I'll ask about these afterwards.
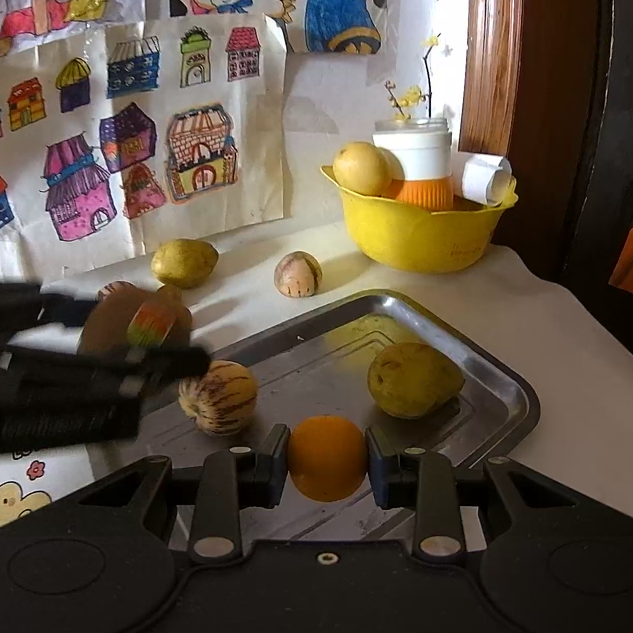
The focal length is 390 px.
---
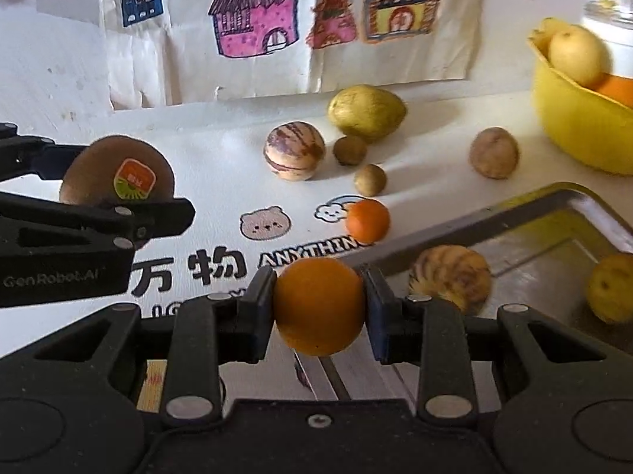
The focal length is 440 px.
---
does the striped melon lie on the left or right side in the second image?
right
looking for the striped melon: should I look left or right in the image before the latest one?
left
